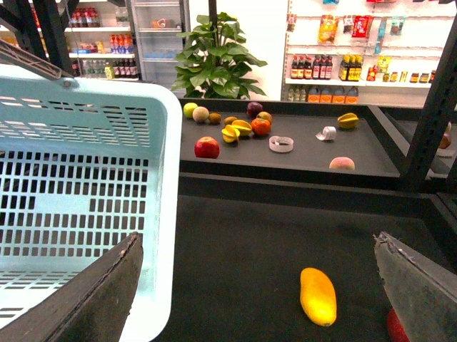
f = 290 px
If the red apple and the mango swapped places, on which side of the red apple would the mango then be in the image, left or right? left
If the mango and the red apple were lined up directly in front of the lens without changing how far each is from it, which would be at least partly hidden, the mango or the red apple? the red apple
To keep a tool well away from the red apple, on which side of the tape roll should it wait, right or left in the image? right
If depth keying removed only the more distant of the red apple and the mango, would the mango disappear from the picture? no
